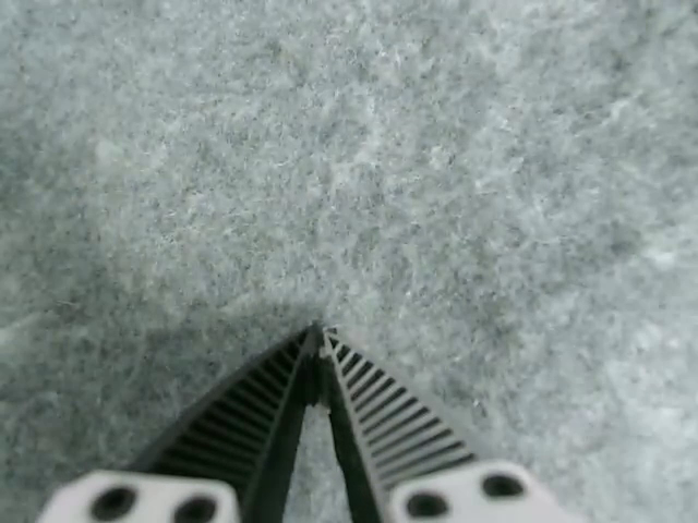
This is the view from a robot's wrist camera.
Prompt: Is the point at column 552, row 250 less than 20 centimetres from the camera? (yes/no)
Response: yes

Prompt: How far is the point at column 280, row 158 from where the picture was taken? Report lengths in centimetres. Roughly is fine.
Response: 14 centimetres

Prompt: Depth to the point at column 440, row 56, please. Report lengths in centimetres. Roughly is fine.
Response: 14 centimetres

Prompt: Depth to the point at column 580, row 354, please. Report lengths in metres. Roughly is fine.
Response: 0.13 metres

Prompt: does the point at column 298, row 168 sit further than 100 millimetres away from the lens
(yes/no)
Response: yes

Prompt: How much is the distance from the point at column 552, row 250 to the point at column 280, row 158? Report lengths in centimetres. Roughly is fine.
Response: 8 centimetres

